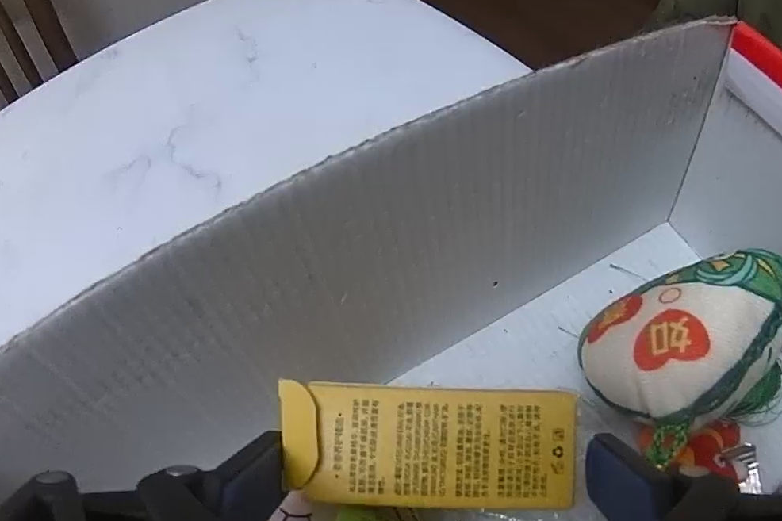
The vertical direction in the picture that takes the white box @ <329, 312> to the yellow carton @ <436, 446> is down.
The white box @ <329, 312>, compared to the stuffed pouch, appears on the left side in the image.
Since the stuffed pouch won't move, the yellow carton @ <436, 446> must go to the right in the image to meet it.
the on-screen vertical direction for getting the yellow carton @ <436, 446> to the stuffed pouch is up
